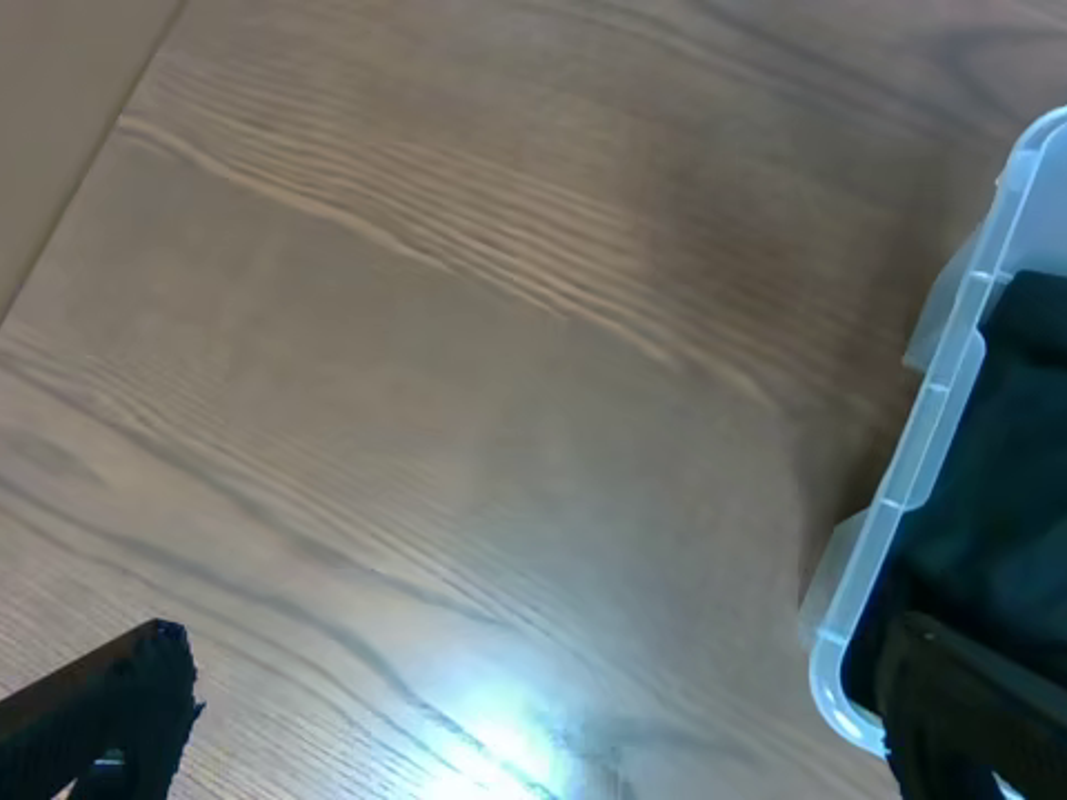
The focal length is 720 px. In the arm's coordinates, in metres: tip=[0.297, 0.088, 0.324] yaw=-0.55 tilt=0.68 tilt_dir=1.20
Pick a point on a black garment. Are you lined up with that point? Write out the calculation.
Black garment: at (1059, 547)
Going straight down, the gripper lands at: (594, 577)
Offset right in the picture ≈ 0.222 m
Offset up in the picture ≈ 0.017 m
Picture right, in the arm's axes = (cos(yaw), sin(yaw)) = (cos(-0.55), sin(-0.55)) = (0.853, -0.523)
Picture up, in the arm's axes = (-sin(yaw), cos(yaw)) = (0.523, 0.853)
Move = offset right · picture right + offset up · picture up = 0.222 · (0.853, -0.523) + 0.017 · (0.523, 0.853) = (0.198, -0.102) m
Goal = tip + move = (0.297, 0.088) + (0.198, -0.102) = (0.495, -0.014) m
Length of the move = √(0.198² + (-0.102)²) = 0.223 m
Lined up (within 0.02 m)? 0.223 ≥ 0.02, so no
